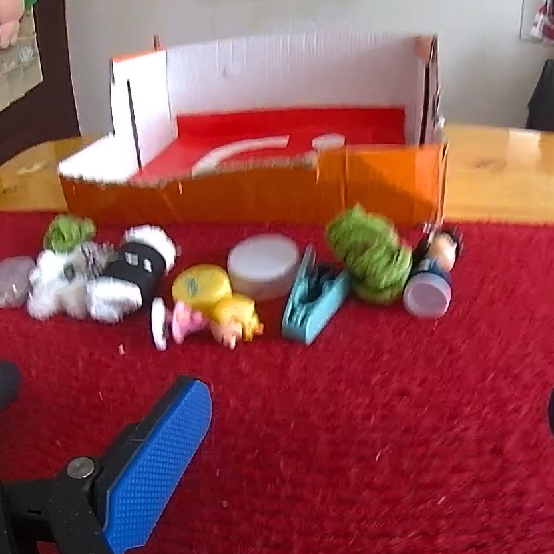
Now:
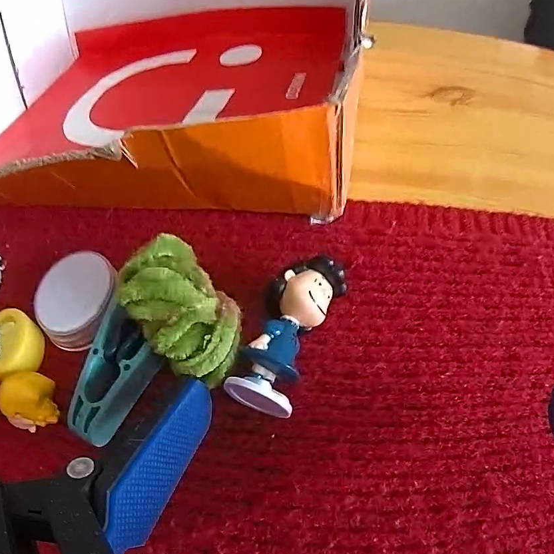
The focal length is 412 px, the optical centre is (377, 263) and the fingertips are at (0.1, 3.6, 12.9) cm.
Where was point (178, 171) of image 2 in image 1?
[344, 185]
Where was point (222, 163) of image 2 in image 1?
[376, 181]
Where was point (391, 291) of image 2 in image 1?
[483, 260]
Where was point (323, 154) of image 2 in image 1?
[436, 179]
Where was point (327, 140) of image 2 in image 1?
[439, 170]
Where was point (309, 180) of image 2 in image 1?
[427, 196]
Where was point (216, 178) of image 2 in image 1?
[367, 193]
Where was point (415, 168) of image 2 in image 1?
[479, 205]
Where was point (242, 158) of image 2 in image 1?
[390, 177]
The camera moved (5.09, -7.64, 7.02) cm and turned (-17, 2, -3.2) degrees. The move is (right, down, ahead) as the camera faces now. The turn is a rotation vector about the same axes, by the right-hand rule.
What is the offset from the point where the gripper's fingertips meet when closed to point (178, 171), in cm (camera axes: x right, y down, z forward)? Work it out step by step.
In image 1: (344, 185)
Lens distortion: too large to triangulate
Depth by eye ≈ 13.6 cm
Right of the camera ≈ -7.3 cm
Down from the camera ≈ -3.4 cm
From the fingertips = (right, down, depth) − fingertips = (-7.3, -3.4, 13.6) − (0.1, 3.6, 12.9) = (-7.4, -7.0, 0.7) cm
Between the fingers? no
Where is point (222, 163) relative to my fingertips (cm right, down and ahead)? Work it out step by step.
In image 1: (376, 181)
Lens distortion: too large to triangulate
Depth by eye ≈ 13.5 cm
Right of the camera ≈ -5.5 cm
Down from the camera ≈ -3.5 cm
From the fingertips = (right, down, depth) − fingertips = (-5.5, -3.5, 13.5) − (0.1, 3.6, 12.9) = (-5.6, -7.1, 0.6) cm
Between the fingers? no
